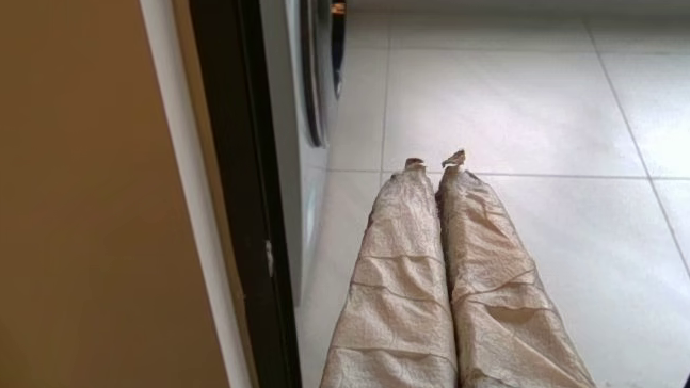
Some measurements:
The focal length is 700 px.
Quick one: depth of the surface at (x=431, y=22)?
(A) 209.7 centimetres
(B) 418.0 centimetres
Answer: A
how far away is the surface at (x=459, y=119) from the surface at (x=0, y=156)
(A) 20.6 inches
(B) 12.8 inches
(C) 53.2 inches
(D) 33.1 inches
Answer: C
